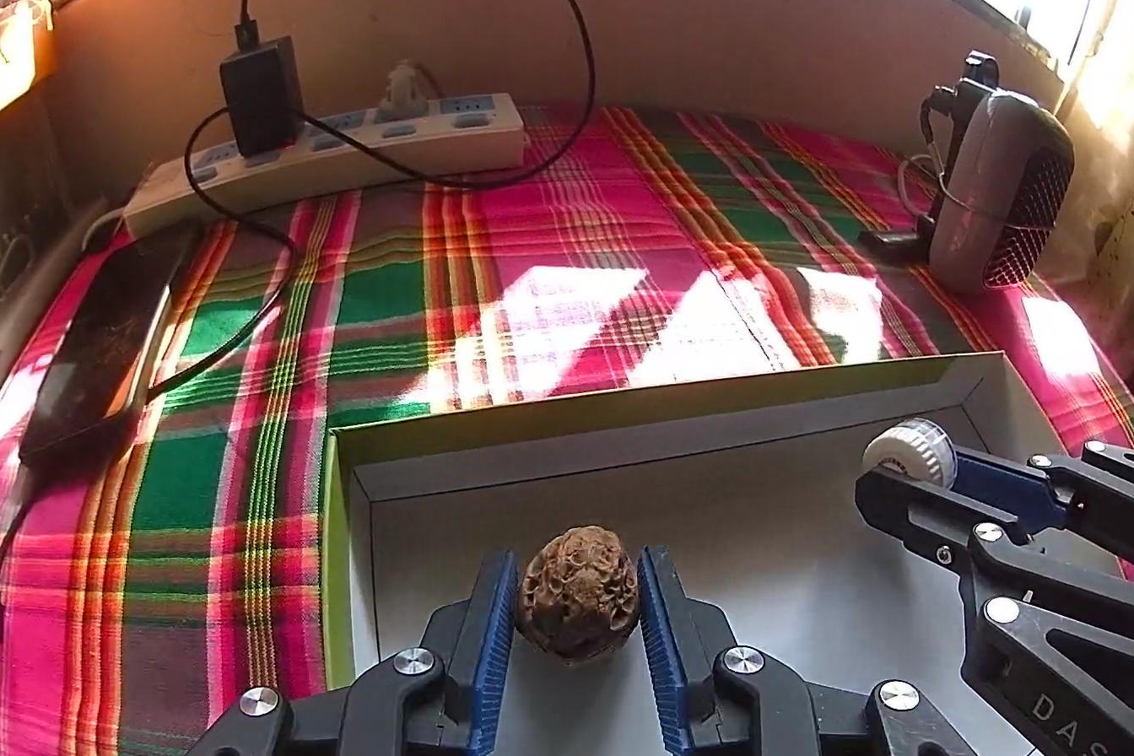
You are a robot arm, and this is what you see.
Q: How wide is the brown walnut from the gripper's point of view? (Unit: cm)
A: about 2.5 cm
Q: need distance the brown walnut at (576,596) to the black charger at (262,94)
(Unit: cm)
A: about 30.0 cm
